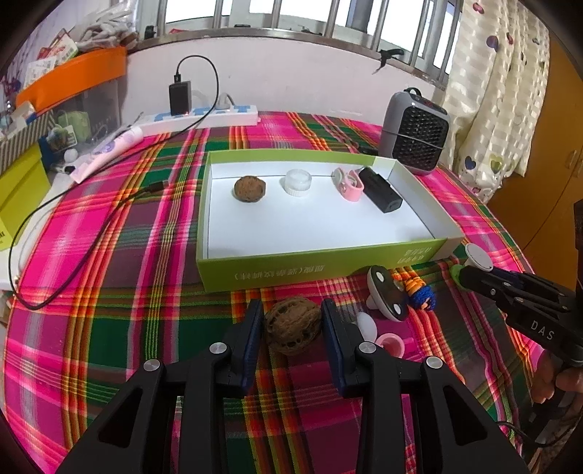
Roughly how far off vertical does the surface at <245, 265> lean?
Roughly 2°

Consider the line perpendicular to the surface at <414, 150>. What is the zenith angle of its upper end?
Roughly 82°

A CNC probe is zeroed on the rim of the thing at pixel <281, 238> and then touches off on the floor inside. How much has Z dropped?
Roughly 35 millimeters

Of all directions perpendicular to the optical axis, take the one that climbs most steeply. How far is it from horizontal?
Roughly 45°

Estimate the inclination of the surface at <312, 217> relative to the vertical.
Roughly 89°

